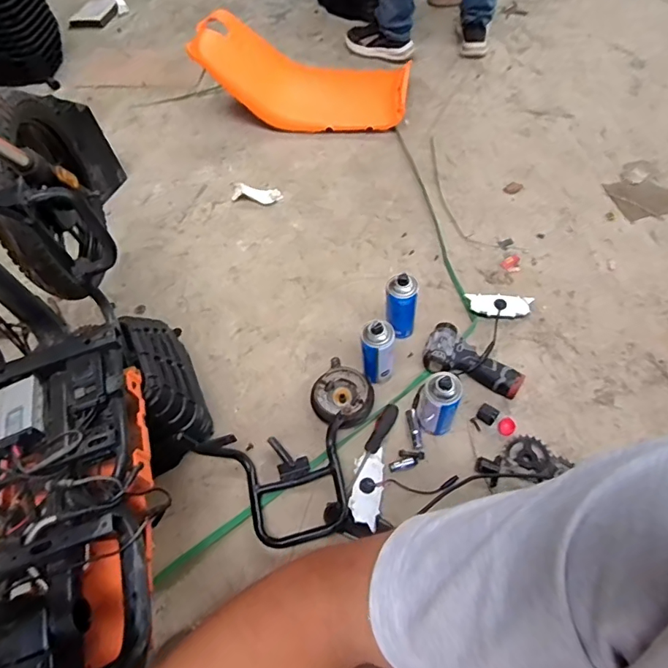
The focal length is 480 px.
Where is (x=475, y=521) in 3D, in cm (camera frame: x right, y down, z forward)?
(7.4, 9.8, 25.0)

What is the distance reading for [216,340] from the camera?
3.585 ft

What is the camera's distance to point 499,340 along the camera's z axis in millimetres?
1053

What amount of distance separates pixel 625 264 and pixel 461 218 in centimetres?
40.3

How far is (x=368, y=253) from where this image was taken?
4.033ft

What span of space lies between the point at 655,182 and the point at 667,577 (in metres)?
1.442

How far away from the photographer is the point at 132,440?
0.738 metres

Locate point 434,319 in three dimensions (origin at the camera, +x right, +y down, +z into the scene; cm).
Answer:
(22.6, -3.4, 107.0)

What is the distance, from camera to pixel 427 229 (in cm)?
123.6

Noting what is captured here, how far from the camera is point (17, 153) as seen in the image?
0.717 metres

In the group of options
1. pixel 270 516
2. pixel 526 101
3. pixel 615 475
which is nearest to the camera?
pixel 615 475

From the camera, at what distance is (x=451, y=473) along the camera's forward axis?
903 mm

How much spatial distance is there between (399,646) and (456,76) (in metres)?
1.756

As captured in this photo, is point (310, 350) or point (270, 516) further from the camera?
point (310, 350)

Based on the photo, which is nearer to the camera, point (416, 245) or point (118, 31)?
point (416, 245)

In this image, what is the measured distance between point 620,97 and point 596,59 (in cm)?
19.0

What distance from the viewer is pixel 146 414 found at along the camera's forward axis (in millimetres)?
804

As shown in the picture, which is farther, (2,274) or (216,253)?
(216,253)

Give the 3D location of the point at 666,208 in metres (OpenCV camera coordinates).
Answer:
(0.858, -0.324, 1.229)

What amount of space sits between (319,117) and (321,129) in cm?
3.6

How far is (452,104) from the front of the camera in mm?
1571

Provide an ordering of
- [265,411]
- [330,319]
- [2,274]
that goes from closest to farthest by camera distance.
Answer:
[2,274] → [265,411] → [330,319]

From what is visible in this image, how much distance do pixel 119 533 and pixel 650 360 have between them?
1.043 meters
